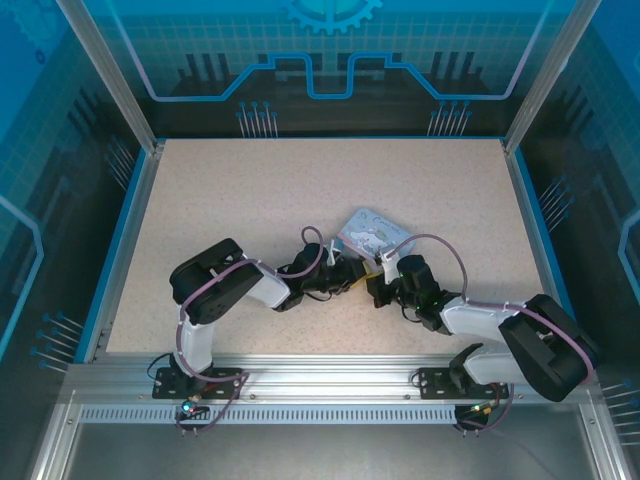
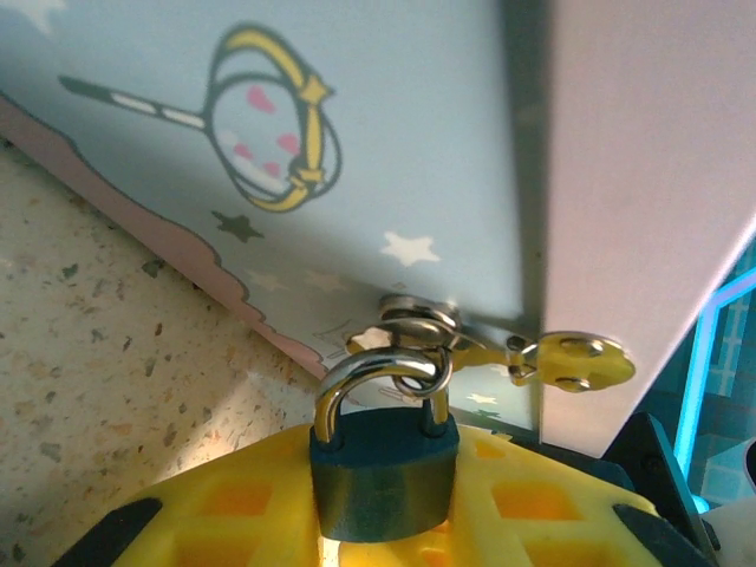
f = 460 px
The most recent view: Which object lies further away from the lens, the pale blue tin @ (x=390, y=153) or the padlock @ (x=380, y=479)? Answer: the padlock
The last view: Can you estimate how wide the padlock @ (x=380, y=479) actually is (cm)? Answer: around 2.5 centimeters
